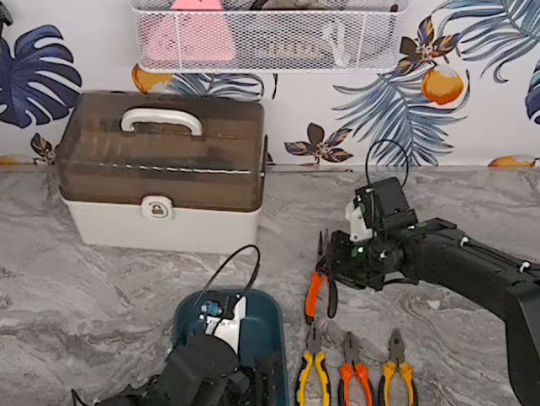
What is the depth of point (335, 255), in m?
0.926
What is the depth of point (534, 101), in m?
1.139
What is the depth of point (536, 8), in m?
0.999
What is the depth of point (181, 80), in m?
1.115
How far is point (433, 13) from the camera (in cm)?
101.2
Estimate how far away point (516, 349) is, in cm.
58.7
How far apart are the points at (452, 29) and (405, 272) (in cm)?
47.3
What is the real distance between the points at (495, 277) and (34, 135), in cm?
90.7
